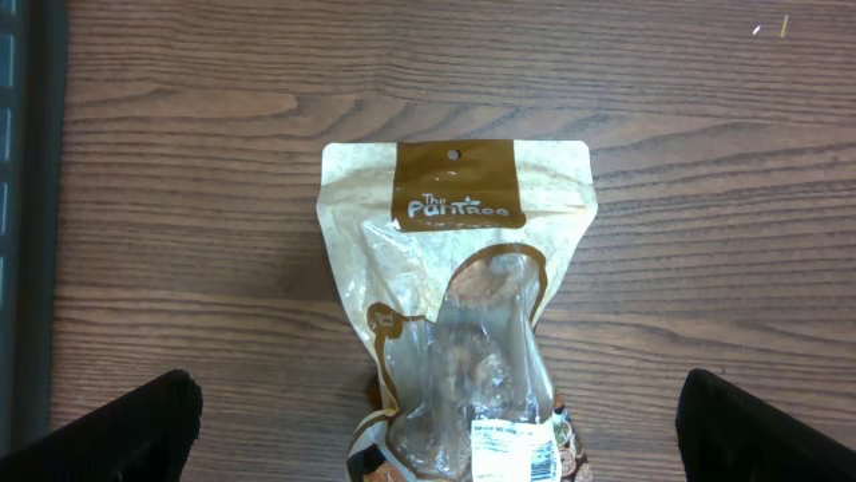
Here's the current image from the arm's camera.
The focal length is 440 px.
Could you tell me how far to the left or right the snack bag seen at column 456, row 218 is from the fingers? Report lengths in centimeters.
Right 1.5 centimeters.
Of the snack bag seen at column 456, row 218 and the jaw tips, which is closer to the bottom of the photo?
The jaw tips.
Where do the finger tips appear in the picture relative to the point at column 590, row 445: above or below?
Above.
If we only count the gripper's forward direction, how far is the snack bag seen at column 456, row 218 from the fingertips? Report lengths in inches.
5.4 inches.
